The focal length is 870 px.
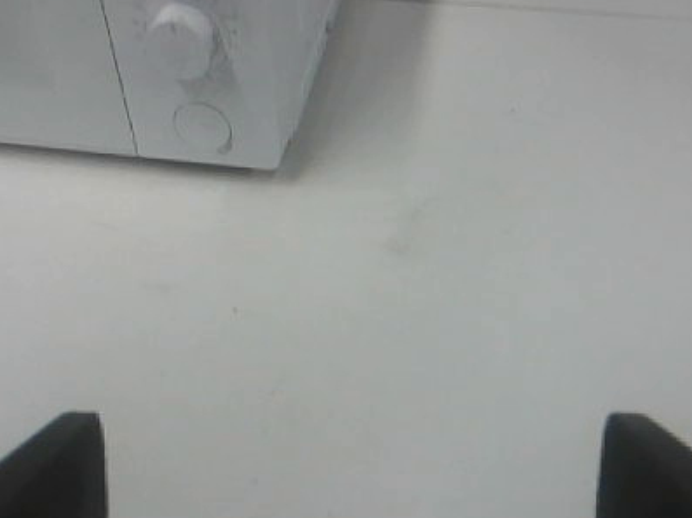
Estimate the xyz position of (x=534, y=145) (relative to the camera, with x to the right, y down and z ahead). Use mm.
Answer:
(127, -76, 583)

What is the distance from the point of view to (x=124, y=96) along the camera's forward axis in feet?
1.710

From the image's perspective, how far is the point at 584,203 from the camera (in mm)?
544

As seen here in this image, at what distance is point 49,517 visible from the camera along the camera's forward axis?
0.097m

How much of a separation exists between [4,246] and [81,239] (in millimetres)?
45

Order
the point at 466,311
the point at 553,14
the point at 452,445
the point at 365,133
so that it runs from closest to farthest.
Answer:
the point at 452,445 → the point at 466,311 → the point at 365,133 → the point at 553,14

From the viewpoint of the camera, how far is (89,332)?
0.477 metres

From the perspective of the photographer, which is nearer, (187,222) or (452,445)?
(452,445)

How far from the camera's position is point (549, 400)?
17.36 inches

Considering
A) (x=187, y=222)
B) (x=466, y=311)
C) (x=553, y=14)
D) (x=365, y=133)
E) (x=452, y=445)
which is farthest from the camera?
(x=553, y=14)

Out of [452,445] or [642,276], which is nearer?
[452,445]

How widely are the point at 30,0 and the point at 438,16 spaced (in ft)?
1.087

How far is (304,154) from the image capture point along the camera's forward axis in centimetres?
58.0

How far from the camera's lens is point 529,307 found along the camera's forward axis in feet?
1.588

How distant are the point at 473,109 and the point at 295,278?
0.657 ft

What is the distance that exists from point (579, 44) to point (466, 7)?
0.100 m

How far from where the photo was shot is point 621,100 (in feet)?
2.030

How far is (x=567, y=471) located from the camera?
41.3cm

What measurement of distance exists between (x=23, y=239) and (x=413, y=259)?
235 mm

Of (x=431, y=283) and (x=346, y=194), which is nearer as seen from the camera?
(x=431, y=283)

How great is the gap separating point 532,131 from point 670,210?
4.24 inches

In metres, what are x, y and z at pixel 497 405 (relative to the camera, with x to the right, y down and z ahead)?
(0.076, 0.074, 0.439)

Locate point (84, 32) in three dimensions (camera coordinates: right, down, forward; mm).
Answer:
(-147, -128, 493)
